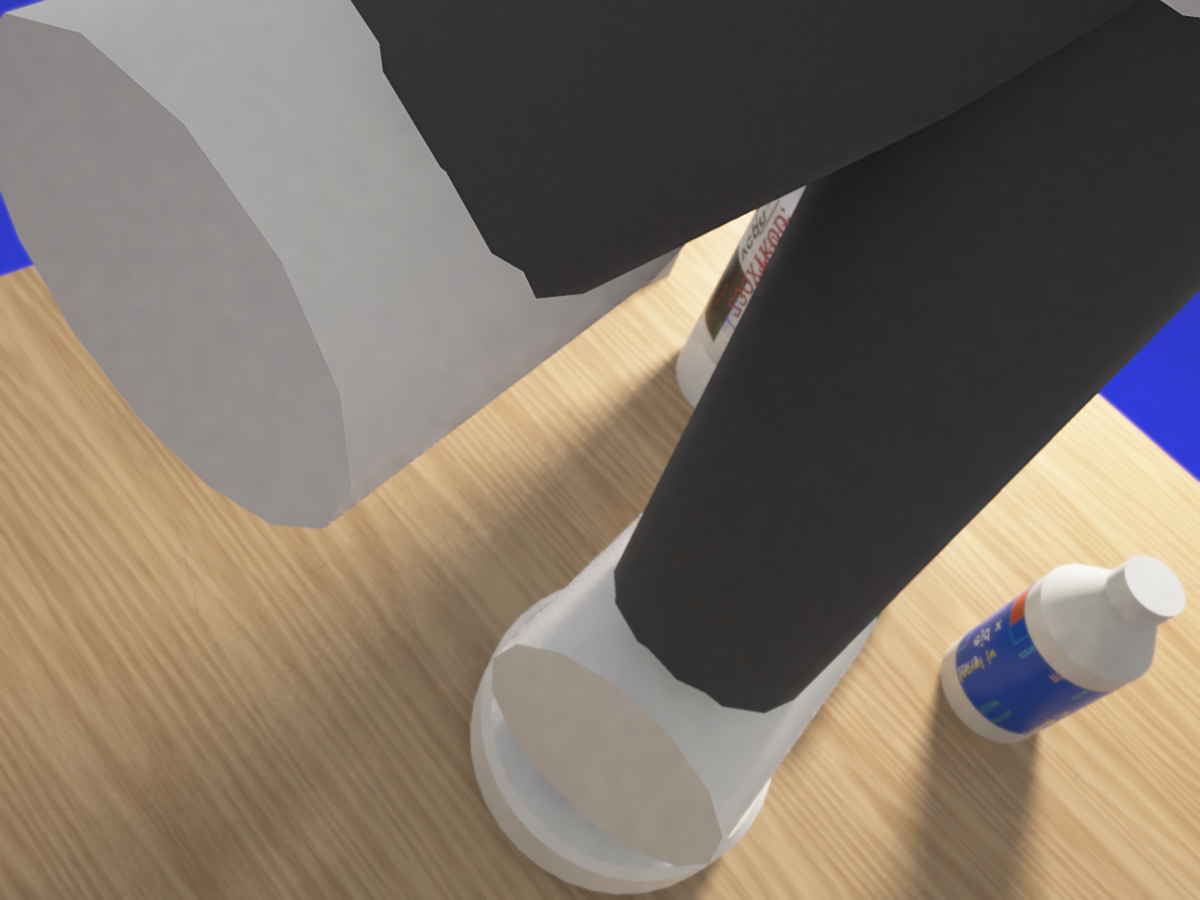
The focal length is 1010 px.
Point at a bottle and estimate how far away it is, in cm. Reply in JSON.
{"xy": [1059, 647], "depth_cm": 46.9}
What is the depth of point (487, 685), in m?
0.443
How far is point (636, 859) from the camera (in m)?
0.417
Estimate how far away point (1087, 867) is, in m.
0.510
